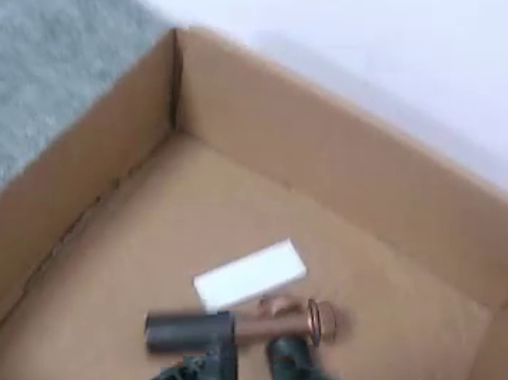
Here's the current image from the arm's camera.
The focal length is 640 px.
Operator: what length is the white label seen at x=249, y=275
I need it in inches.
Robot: About 2.0 in.
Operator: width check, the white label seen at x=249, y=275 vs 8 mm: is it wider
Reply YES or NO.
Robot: YES.
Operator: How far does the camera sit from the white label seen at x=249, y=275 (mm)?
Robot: Its depth is about 285 mm.
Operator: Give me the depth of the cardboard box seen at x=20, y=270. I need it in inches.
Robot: Depth: 9.9 in.
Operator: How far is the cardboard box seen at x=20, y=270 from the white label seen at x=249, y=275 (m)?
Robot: 0.094 m or so.
